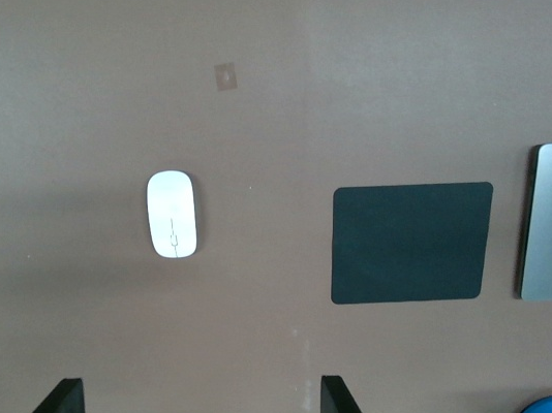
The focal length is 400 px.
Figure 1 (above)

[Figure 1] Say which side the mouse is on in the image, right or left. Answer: left
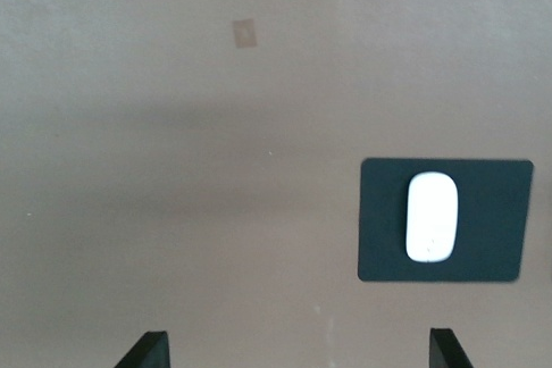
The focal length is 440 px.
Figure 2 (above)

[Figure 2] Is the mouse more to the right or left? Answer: right
